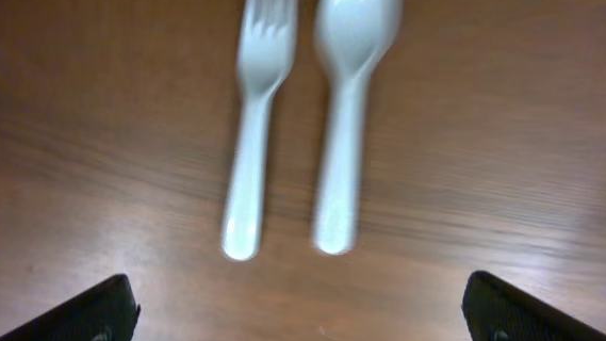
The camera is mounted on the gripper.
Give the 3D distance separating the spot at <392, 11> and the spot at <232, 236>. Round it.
about 15 cm

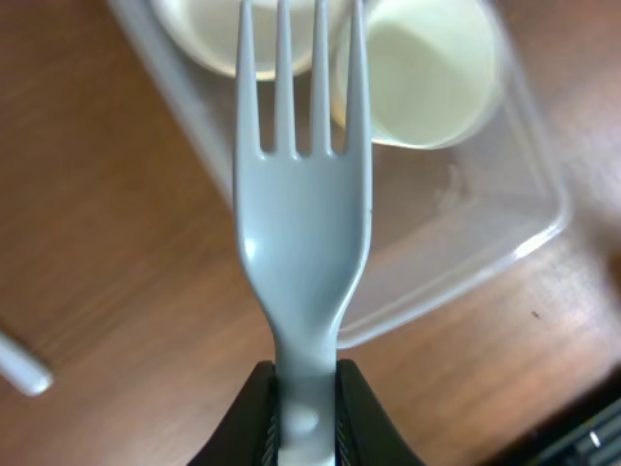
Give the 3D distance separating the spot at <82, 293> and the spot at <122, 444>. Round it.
about 14 cm

